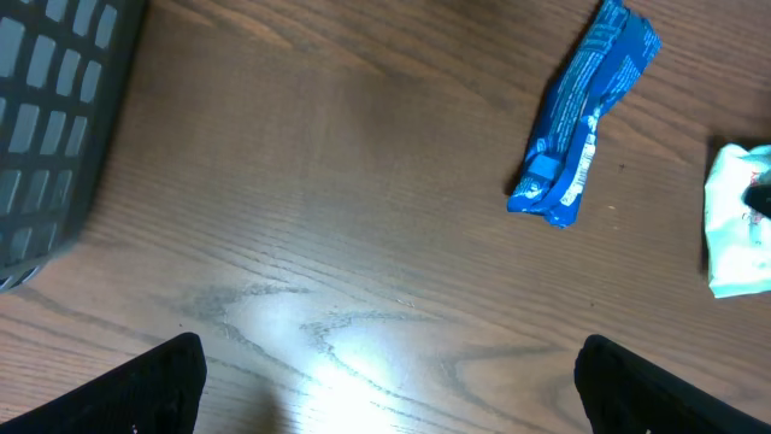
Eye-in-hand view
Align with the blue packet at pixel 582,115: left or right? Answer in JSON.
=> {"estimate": "right"}
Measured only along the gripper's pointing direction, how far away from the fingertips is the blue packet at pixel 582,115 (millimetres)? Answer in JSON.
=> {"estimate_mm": 231}
